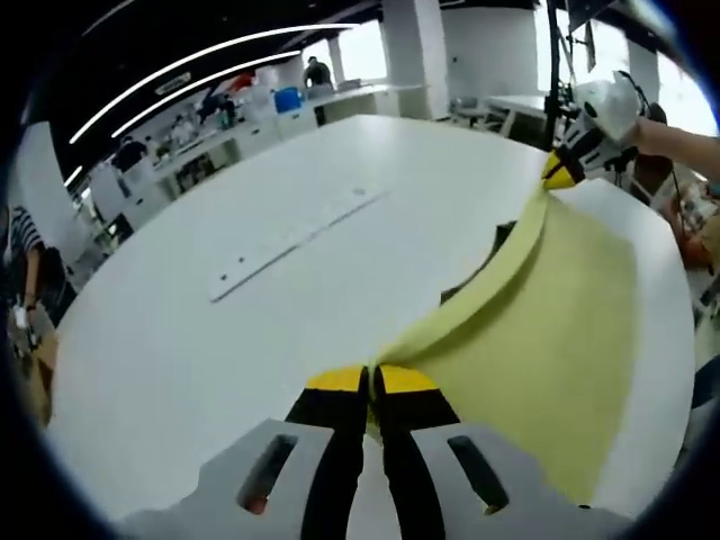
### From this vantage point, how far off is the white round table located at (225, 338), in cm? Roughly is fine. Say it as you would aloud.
twenty centimetres

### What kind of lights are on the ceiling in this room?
Long, thin, bright white strip lights run along the dark ceiling.

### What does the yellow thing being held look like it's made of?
It looks like it's made of soft, thin fabric.

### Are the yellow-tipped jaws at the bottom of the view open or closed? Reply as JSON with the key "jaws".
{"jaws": "closed"}

